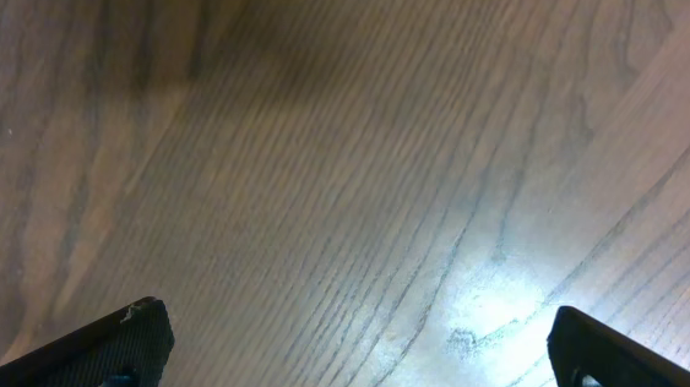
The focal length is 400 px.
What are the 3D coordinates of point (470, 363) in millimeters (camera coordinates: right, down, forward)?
(69, 93, 216)

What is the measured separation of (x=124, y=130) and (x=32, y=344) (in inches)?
4.82

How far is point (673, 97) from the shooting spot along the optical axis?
0.193m

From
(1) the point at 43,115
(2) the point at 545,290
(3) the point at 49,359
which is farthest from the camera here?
(2) the point at 545,290

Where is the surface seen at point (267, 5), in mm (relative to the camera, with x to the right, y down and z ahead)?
(-35, -85, 179)

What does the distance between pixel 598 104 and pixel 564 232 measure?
0.066 meters

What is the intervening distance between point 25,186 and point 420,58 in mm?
198

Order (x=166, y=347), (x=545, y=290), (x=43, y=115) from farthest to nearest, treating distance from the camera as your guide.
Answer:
(x=545, y=290), (x=43, y=115), (x=166, y=347)

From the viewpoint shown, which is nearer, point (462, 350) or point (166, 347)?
point (166, 347)

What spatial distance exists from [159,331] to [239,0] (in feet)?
0.480

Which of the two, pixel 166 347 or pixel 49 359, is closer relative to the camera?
pixel 49 359

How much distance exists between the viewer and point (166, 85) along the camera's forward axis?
0.184 meters

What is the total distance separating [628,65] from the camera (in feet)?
0.621

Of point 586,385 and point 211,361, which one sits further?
point 211,361

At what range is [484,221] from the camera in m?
0.201

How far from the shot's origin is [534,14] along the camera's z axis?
0.184 m

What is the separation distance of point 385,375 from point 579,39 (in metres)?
0.197

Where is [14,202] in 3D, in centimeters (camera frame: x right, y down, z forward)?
(-15.8, 0.4, 19.3)

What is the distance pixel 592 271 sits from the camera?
20.8 cm

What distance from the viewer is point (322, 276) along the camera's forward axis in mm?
204

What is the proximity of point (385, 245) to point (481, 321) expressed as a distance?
6.8 centimetres

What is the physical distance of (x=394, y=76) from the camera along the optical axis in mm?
187

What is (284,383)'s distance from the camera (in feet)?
0.705
